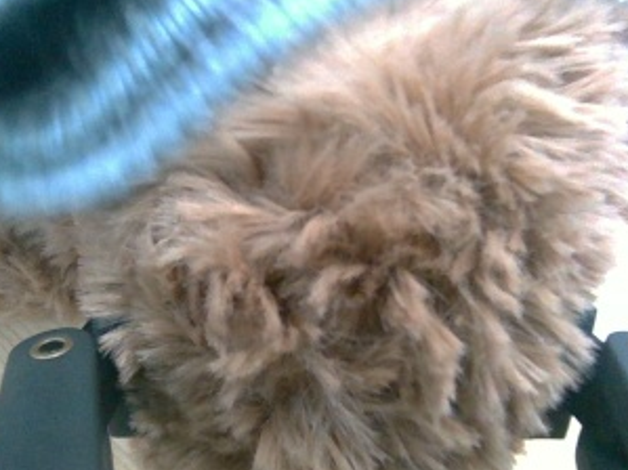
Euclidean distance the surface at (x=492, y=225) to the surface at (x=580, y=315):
0.02 metres
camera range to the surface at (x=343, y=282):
0.07 metres
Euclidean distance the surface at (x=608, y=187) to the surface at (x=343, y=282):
0.04 metres
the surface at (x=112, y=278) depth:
0.07 metres
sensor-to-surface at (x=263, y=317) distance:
0.07 metres
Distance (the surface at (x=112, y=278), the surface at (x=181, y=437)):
0.03 metres
